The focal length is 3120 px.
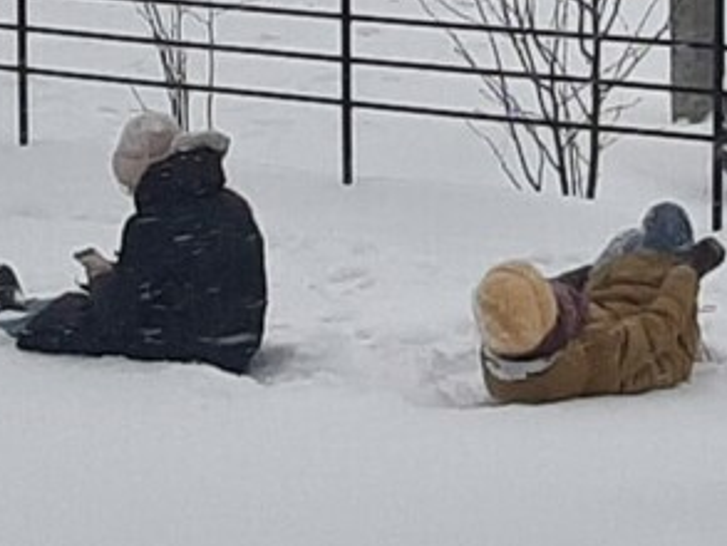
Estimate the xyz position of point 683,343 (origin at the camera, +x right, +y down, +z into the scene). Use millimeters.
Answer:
(817, 180, 7996)

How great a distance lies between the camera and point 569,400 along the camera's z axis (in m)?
7.80

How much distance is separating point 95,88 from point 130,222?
7698 mm

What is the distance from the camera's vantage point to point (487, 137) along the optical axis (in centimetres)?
1388

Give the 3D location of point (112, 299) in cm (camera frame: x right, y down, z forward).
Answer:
(-66, 7, 826)

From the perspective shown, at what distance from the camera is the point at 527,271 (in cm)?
760

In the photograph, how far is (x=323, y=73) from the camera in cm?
1644

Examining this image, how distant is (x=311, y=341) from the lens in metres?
8.56

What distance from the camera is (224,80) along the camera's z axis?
15.9 meters

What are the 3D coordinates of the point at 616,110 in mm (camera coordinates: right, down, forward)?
(1182, -759, 14585)

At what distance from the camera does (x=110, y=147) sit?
1199 centimetres

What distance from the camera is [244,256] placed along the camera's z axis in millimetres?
8241

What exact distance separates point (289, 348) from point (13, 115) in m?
6.67

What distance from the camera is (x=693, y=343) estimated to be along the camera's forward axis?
26.4ft
